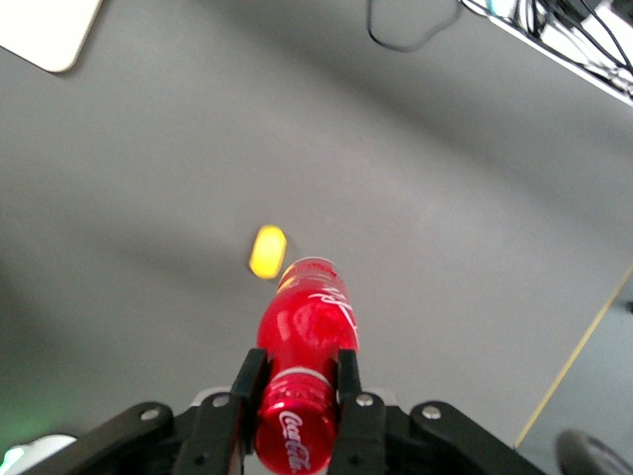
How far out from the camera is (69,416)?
65.0 centimetres

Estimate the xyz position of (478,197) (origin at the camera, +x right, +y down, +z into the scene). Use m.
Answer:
(0.258, -0.064, 0.606)

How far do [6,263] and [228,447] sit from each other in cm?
71.7

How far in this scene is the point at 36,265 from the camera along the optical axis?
0.619 meters

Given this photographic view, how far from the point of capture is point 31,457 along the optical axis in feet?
2.073

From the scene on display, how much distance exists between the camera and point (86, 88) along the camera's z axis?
23.09 inches

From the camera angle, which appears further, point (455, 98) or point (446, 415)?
point (455, 98)

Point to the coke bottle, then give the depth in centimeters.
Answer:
(310, 319), 15.4 centimeters

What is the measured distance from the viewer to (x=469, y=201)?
60.7 centimetres

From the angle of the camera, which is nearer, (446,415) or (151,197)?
(446,415)

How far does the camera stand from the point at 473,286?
623 mm

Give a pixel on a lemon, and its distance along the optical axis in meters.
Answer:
[268,250], 0.570 meters

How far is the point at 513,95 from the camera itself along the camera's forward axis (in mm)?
588

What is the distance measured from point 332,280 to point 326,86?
460 mm

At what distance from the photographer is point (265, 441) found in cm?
11.3

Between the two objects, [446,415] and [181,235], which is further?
[181,235]

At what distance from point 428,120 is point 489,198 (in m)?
0.157

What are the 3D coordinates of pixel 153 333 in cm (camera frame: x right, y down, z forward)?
(-26.8, 15.9, 63.3)

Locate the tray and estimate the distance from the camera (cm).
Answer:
[40,29], 57.5 cm

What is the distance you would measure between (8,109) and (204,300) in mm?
418
